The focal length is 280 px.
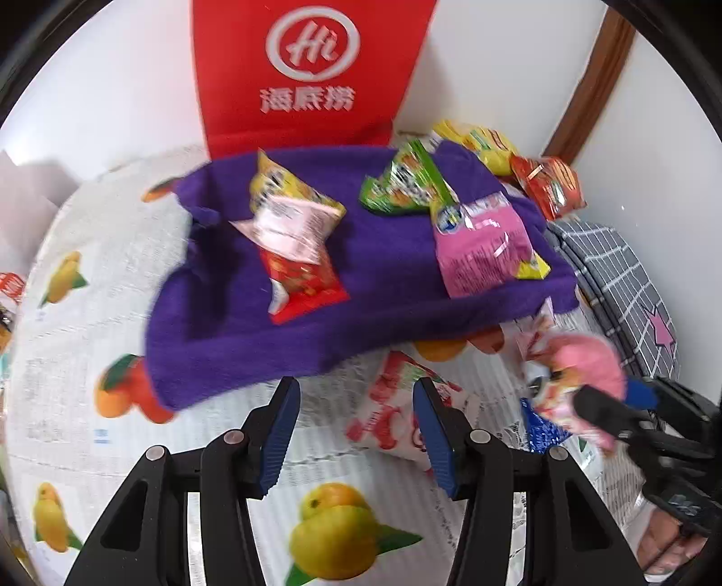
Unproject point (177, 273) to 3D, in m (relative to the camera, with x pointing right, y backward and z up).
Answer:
(-0.112, -0.145, 0.025)

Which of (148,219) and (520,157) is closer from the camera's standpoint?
(148,219)

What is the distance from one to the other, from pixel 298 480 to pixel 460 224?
0.22 m

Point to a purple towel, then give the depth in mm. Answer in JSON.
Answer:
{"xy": [397, 280], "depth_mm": 217}

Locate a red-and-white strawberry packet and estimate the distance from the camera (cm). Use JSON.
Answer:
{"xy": [397, 415], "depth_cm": 15.2}

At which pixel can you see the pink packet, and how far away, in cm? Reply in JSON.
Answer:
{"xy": [582, 365], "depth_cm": 10.1}

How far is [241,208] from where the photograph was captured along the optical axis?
22.9 centimetres

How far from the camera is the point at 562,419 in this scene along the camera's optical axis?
11.2 centimetres

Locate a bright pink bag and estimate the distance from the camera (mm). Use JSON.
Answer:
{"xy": [479, 244], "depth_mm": 203}

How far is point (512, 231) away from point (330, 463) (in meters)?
0.21

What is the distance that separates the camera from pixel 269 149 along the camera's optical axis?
26.6cm

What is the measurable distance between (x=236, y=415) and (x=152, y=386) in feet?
0.20

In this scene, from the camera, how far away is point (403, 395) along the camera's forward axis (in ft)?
0.53

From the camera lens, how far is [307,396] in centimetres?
16.3

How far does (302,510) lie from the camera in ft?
0.42

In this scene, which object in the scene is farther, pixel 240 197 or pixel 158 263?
pixel 240 197

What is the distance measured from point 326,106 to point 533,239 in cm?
26.3

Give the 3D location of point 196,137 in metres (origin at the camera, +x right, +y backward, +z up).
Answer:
(-0.238, -0.299, 0.263)

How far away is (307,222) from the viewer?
0.523 feet

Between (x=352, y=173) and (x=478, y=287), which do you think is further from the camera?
(x=352, y=173)

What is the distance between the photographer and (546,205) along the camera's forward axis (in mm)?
316
